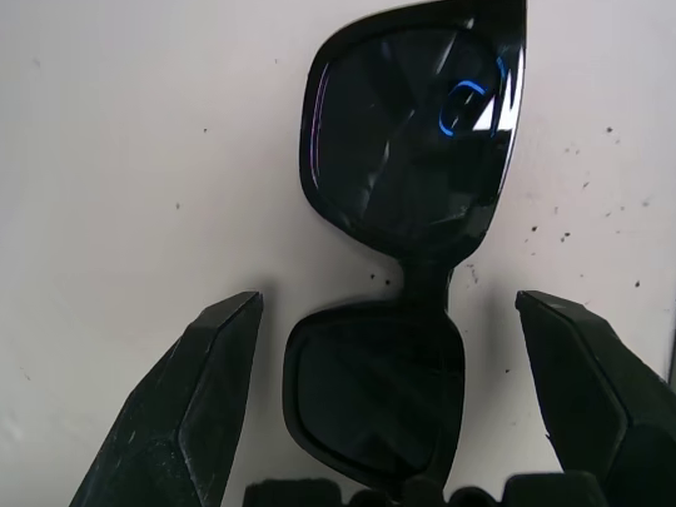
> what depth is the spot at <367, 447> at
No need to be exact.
14 cm
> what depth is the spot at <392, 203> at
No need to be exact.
12 cm
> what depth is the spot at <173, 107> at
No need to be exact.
12 cm
